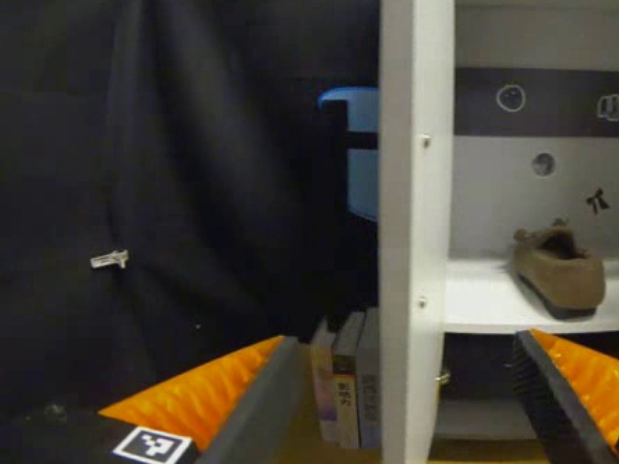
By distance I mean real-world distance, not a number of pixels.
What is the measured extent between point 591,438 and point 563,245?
53.1 centimetres

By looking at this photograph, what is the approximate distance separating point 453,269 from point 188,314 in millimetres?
724

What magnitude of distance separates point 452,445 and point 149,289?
2.469ft

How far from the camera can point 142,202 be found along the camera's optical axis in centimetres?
98.2

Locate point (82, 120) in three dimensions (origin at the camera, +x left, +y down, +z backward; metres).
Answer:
(0.489, -0.229, -0.831)

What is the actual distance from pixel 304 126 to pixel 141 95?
0.384 metres

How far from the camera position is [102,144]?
2.943 feet

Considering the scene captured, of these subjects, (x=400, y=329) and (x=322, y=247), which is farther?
(x=322, y=247)

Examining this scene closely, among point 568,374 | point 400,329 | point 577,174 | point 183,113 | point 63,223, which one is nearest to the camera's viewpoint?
point 568,374

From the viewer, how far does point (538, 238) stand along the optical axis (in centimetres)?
53.5

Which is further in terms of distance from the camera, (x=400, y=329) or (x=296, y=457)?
(x=296, y=457)

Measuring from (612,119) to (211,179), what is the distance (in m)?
0.817

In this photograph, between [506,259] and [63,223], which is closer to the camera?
[506,259]

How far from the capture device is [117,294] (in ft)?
3.216

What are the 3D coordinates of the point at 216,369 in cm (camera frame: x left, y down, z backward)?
(3.1, 5.1, -13.6)

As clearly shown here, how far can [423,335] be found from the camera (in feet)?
0.856

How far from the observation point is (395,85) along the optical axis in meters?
0.172

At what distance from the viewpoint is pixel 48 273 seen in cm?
78.7

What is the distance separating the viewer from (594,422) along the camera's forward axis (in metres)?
0.085

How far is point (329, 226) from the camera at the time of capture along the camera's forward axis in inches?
38.54

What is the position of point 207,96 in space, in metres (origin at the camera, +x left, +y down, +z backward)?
(0.232, -0.319, -0.913)

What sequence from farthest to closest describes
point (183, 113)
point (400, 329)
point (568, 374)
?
point (183, 113)
point (400, 329)
point (568, 374)

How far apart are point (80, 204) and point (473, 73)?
815 millimetres
